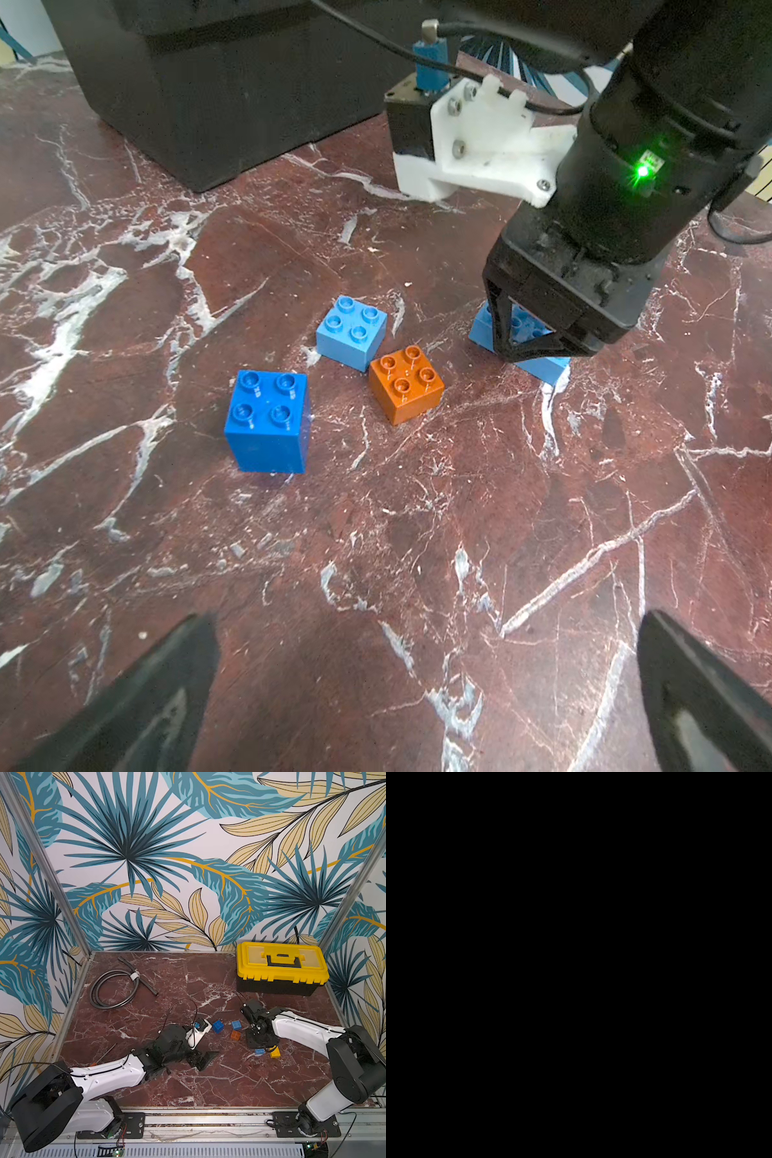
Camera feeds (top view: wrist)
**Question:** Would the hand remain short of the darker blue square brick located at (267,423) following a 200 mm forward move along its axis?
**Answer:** no

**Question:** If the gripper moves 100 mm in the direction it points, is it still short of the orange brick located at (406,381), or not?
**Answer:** yes

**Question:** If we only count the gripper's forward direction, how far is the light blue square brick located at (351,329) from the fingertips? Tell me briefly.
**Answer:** Still 175 mm.

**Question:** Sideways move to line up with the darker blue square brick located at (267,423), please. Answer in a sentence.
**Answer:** My estimate is 69 mm to the left.

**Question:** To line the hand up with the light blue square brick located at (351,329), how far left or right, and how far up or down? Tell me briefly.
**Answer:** Just 41 mm to the left and 0 mm up.

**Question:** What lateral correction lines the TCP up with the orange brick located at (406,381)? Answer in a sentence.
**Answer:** I'd say 9 mm to the left.

